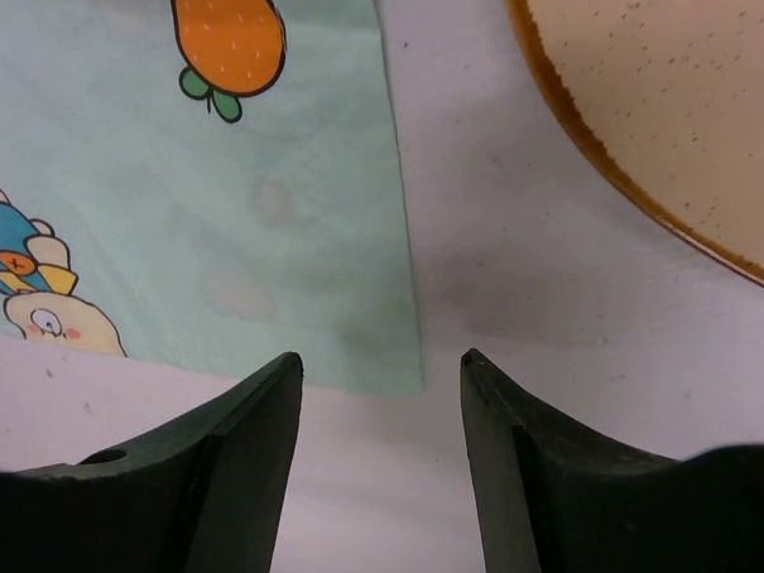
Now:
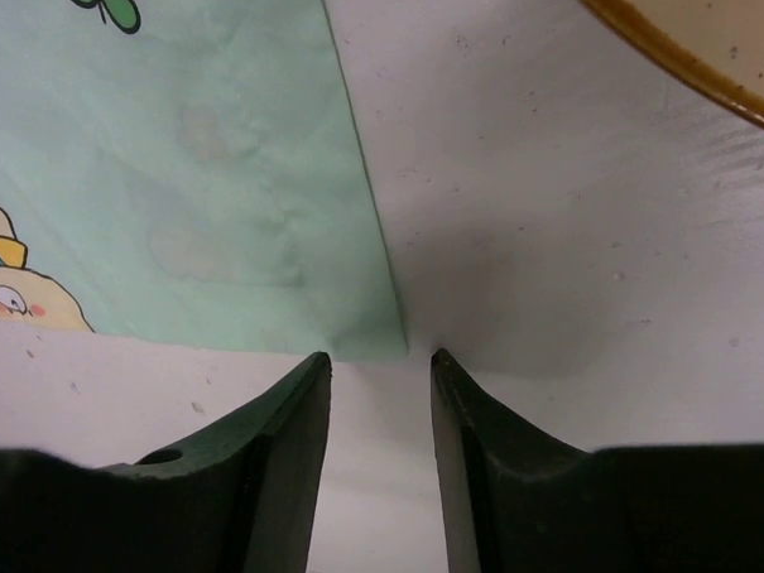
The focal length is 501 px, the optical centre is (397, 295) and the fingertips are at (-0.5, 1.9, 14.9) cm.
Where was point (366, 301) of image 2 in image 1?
[391, 344]
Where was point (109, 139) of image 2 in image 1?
[188, 197]
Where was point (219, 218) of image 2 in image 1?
[273, 269]
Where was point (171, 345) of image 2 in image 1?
[201, 373]
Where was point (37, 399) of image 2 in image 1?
[42, 417]
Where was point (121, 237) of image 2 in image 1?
[177, 277]
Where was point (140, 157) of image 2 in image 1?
[214, 214]
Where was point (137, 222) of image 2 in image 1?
[195, 265]
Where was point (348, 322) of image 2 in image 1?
[372, 361]
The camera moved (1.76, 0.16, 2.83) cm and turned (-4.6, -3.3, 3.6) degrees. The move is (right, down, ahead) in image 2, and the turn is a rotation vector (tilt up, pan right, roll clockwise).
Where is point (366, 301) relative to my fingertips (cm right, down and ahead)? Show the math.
Match in image 1: (391, 344)
Lens distortion: small
Corrected for the turn = (391, 344) rotated by (4.6, 3.3, -3.6) degrees = (422, 303)
Parallax in x = 422 - 366 = 56 px
Pixels from centre = 422 - 397 = 25 px
Depth = (focal length * move right - pixels from centre * move ahead) / parallax = (501 * 1.76 - 25 * 2.83) / 56 = (881.76 - 70.75) / 56 = 811.01 / 56 = 14.5 cm
Right of the camera = (x - centre x) * depth / focal length = (366 - 397) * 14.5 / 501 = -0.9 cm
Down from the camera = (y - centre y) * depth / focal length = (301 - 295) * 14.5 / 501 = 0.2 cm
From the fingertips = (right, down, depth) - fingertips = (-0.9, 0.2, 14.5) - (-0.5, 1.9, 14.9) = (-0.4, -1.7, -0.4) cm
Would the fingertips close on that exact spot? maybe
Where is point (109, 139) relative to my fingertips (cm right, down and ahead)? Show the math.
Match in image 1: (188, 197)
Lens distortion: small
Corrected for the turn = (188, 197) rotated by (4.6, 3.3, -3.6) degrees = (211, 170)
Parallax in x = 211 - 109 = 102 px
Pixels from centre = 211 - 397 = -186 px
Depth = (focal length * move right - pixels from centre * move ahead) / parallax = (501 * 1.76 - (-186) * 2.83) / 102 = (881.76 - (-526.38)) / 102 = 1408.14 / 102 = 13.8 cm
Right of the camera ≈ -8.1 cm
Down from the camera ≈ -4.4 cm
From the fingertips = (right, down, depth) - fingertips = (-8.1, -4.4, 13.8) - (-0.5, 1.9, 14.9) = (-7.6, -6.3, -1.1) cm
Would the fingertips close on that exact spot? no
